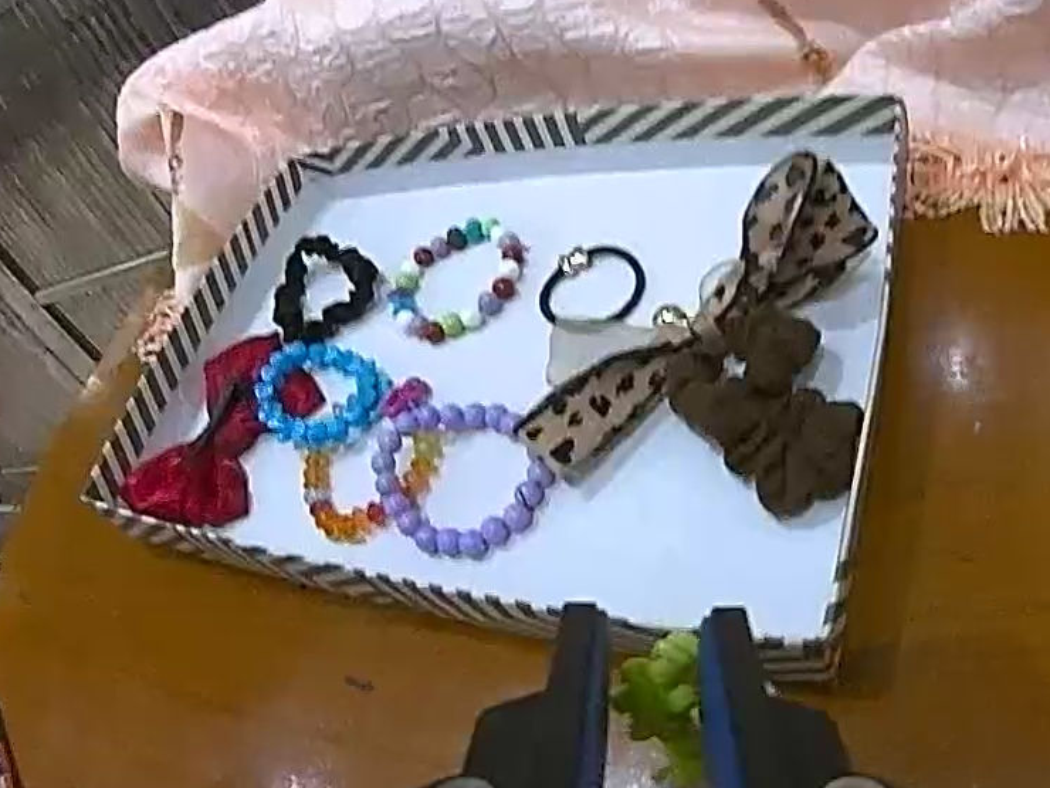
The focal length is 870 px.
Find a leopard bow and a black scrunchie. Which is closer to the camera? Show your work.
Leopard bow: at (808, 227), depth ≈ 29.2 cm
Black scrunchie: at (295, 324), depth ≈ 39.3 cm
Depths: 29.2 < 39.3
Closer: leopard bow
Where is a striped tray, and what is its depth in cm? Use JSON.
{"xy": [659, 541], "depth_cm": 27.7}
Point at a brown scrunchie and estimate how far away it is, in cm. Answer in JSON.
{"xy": [776, 432], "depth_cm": 26.6}
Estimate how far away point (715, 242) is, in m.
0.349
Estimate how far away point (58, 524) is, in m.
0.393
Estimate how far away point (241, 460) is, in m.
0.364
